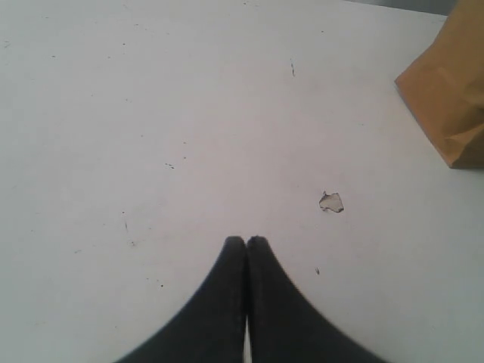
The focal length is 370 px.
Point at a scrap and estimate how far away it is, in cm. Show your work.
Position in the image: (330, 201)
Edge pixels: (319, 200), (342, 203)
Apparent size = √((342 − 319)² + (203 − 200)²) = 23 px
True size ≈ 1.9 cm
Depth = focal length × true size / apparent size = 370 × 1.9 / 23 = 30.6 cm
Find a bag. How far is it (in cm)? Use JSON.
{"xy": [450, 99], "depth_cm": 35.3}
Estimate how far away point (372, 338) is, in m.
0.237
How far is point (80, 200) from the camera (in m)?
0.283
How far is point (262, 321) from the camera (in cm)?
7.2
